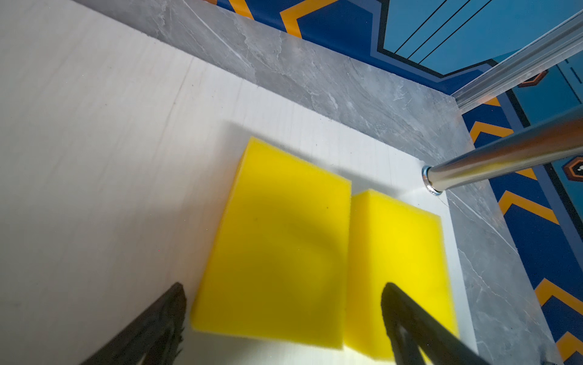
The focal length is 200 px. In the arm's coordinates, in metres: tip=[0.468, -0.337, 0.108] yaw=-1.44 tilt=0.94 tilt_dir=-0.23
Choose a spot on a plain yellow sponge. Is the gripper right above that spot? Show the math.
Plain yellow sponge: pixel (277, 246)
Spot straight below the gripper: (282, 297)
Offset right in the image ≈ -0.003 m
Offset up in the image ≈ 0.021 m
Image right, in the arm's axes = (cos(yaw), sin(yaw)) = (cos(-1.44), sin(-1.44)) = (0.130, -0.991)
Image up, in the arm's axes = (-sin(yaw), cos(yaw)) = (0.991, 0.130)
Move = offset right × image right + offset up × image up = -0.003 × (0.130, -0.991) + 0.021 × (0.991, 0.130) = (0.020, 0.006) m
Goal = tip + move = (0.468, -0.337) + (0.020, 0.006) = (0.488, -0.331) m
Length of the move = √(0.020² + 0.006²) = 0.021 m
Lined up (within 0.02 m)? 0.021 ≥ 0.02, so no
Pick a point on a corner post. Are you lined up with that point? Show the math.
Corner post: pixel (505, 154)
Spot straight below the gripper: (282, 297)
Offset right in the image ≈ 0.177 m
Offset up in the image ≈ 0.089 m
Image right, in the arm's axes = (cos(yaw), sin(yaw)) = (cos(-1.44), sin(-1.44)) = (0.130, -0.991)
Image up, in the arm's axes = (-sin(yaw), cos(yaw)) = (0.991, 0.130)
Move = offset right × image right + offset up × image up = 0.177 × (0.130, -0.991) + 0.089 × (0.991, 0.130) = (0.111, -0.164) m
Goal = tip + move = (0.468, -0.337) + (0.111, -0.164) = (0.579, -0.501) m
Length of the move = √(0.111² + (-0.164)²) = 0.198 m
Lined up (within 0.02 m)? 0.198 ≥ 0.02, so no
